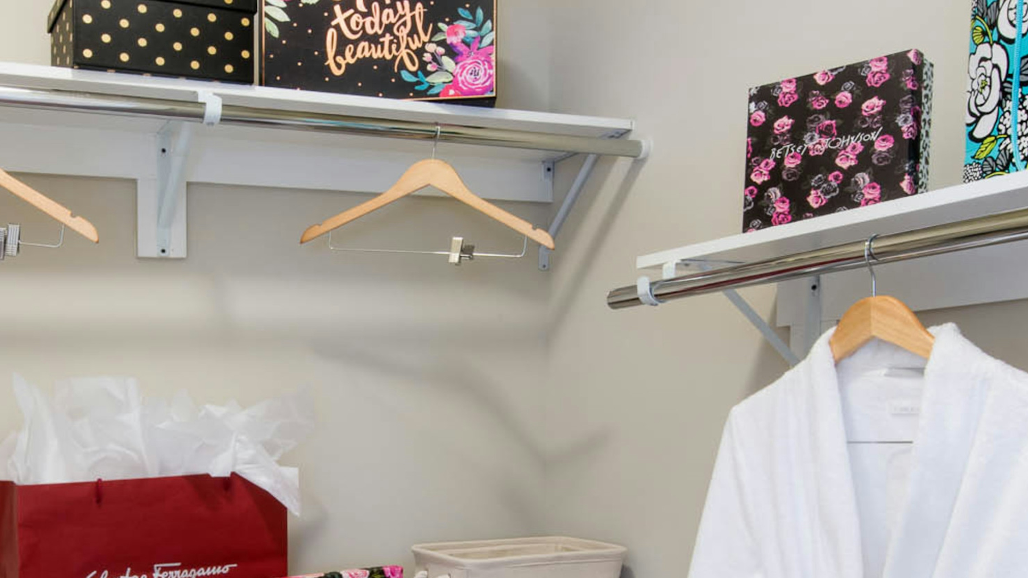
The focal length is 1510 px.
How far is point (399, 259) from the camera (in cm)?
262.2
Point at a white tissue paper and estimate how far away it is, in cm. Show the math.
Location: (146, 439)
Endpoints: (8, 435), (299, 439)
Span in pixels = sqrt((299 - 8)^2 + (439 - 435)^2) = 291 px
Actual span: about 41.2 cm
Depth = focal length * actual span / span in pixels = 1510 * 41.2 / 291 = 213.8 cm
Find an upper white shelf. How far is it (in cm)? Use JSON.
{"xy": [102, 84], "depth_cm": 213.7}
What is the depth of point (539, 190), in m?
2.69
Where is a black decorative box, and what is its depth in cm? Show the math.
Location: (837, 140)
Endpoints: (745, 190), (929, 91)
Span in pixels = sqrt((929 - 745)^2 + (190 - 91)^2) = 209 px
Actual span: about 24.9 cm
Depth = focal length * actual span / span in pixels = 1510 * 24.9 / 209 = 179.9 cm
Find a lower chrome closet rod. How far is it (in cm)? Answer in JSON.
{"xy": [120, 103], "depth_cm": 210.8}
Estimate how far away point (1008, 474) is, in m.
1.55
